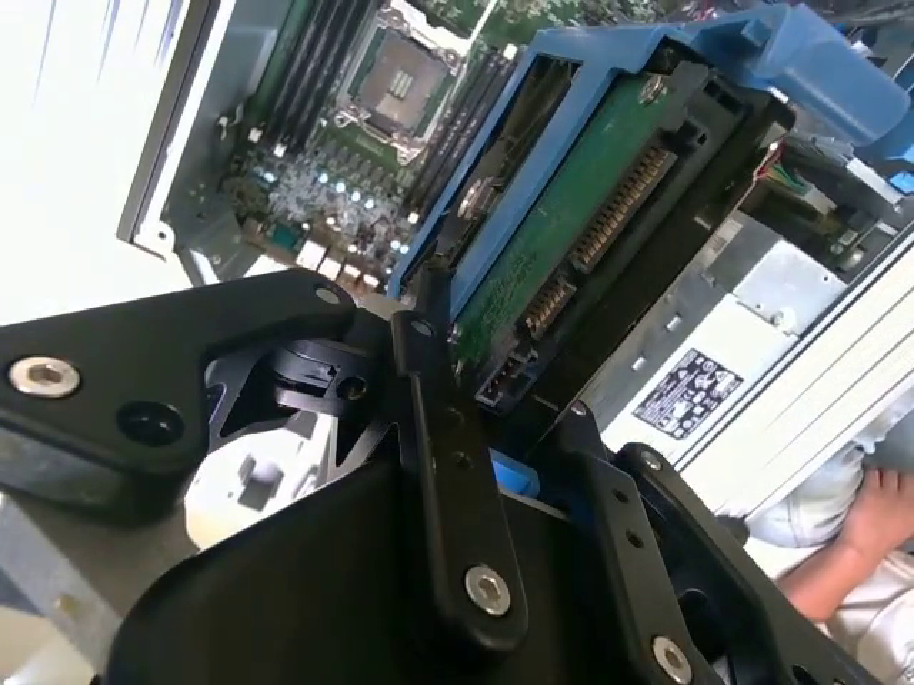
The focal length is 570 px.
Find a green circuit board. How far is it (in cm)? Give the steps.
Pixel: (617, 134)
Endpoints: (462, 360), (641, 102)
Size in pixels = sqrt((641 - 462)^2 + (360 - 102)^2) = 314 px
True size: about 6.5 cm
Depth = focal length * true size / size in pixels = 570 * 6.5 / 314 = 11.8 cm
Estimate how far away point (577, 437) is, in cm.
12.0
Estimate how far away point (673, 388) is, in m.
0.393
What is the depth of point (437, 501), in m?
0.075
